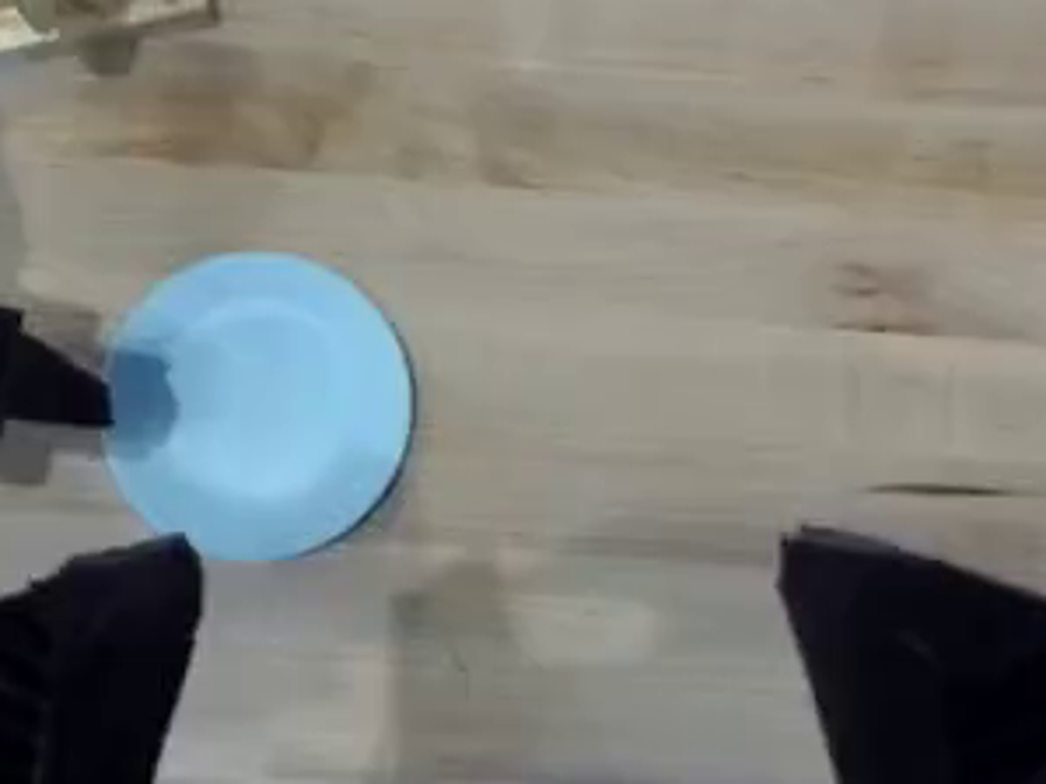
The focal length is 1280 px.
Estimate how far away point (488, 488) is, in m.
0.474
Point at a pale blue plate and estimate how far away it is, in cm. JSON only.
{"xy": [260, 369], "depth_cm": 47.3}
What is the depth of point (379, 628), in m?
0.469
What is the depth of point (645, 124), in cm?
48.8
